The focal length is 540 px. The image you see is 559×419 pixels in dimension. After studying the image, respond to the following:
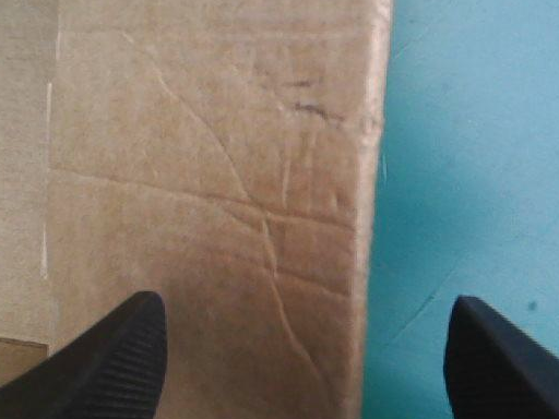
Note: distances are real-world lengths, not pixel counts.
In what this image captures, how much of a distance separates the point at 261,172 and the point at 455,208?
4.33 inches

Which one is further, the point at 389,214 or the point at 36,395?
the point at 389,214

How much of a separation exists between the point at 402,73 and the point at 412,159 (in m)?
0.033

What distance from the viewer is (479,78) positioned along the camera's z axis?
19.8cm

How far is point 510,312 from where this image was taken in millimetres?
205

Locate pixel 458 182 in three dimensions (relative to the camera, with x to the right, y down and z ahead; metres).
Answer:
(0.068, -0.010, 0.204)

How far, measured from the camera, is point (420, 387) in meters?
0.217

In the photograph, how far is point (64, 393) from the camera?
8.0 centimetres

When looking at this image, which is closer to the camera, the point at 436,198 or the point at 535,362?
the point at 535,362

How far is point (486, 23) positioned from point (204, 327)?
0.489ft

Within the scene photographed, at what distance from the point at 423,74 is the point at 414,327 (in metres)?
0.099

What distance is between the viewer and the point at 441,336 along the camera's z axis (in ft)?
0.697

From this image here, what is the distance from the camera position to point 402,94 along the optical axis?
0.675 ft

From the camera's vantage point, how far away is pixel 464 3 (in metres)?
0.197

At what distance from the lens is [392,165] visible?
0.684 ft

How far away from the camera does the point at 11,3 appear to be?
0.228m

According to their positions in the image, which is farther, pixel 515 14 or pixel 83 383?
pixel 515 14

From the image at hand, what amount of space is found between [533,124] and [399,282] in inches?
3.06

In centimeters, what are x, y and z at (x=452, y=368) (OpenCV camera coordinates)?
(3.7, 3.4, 11.6)

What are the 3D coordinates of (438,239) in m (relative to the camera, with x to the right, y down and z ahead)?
(0.062, 0.012, 0.208)

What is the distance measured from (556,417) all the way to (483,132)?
0.143 m
